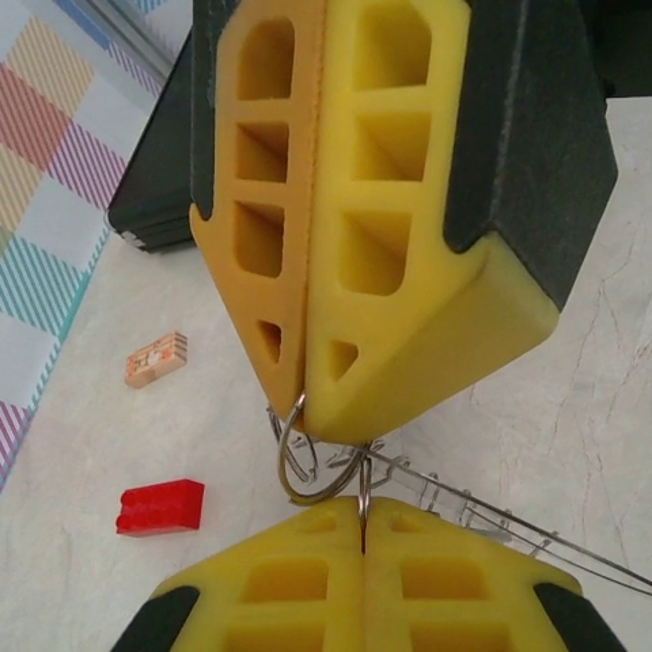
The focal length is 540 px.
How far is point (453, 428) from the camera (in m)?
0.310
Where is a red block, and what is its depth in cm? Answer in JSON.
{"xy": [160, 507], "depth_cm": 36.9}
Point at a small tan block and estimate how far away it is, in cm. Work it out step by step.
Pixel: (156, 360)
Opposite edges: (125, 376), (186, 344)
Apparent size = sqrt((186 - 125)**2 + (376 - 344)**2) = 69 px
True size ~ 6.3 cm
Distance from the camera = focal length * true size / apparent size = 540 * 6.3 / 69 = 49.3 cm
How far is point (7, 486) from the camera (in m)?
0.512
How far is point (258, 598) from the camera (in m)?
0.070
